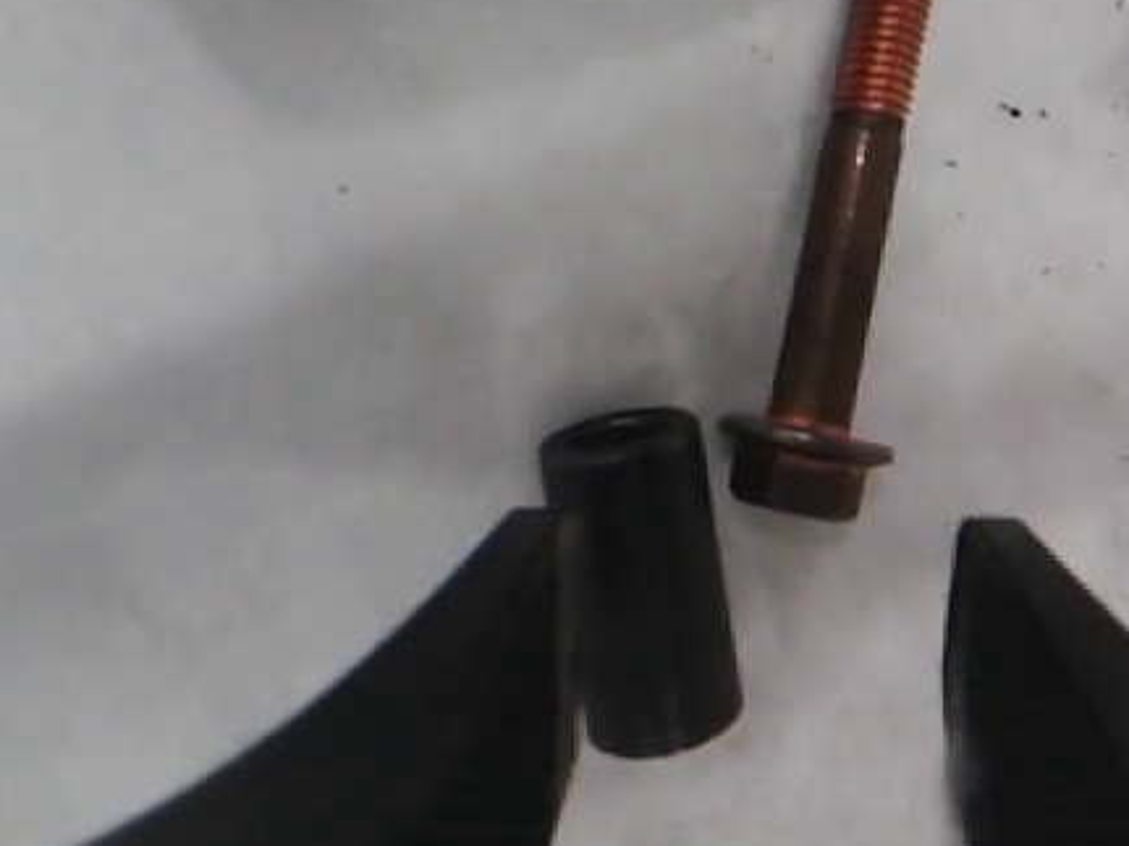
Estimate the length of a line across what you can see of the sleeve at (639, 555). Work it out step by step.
Actual size: about 3.6 cm
Edge pixels: (615, 411), (672, 752)
Size in the image = sqrt((672 - 615)^2 + (752 - 411)^2) = 346 px
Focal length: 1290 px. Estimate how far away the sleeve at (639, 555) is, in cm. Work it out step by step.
Distance from the camera = focal length * actual size / size in the image = 1290 * 3.6 / 346 = 13.4 cm
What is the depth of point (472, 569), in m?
0.101
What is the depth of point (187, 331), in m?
0.128
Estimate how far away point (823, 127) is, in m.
0.154
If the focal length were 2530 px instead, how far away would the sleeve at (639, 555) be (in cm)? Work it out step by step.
Distance from the camera = focal length * actual size / size in the image = 2530 * 3.6 / 346 = 26.3 cm
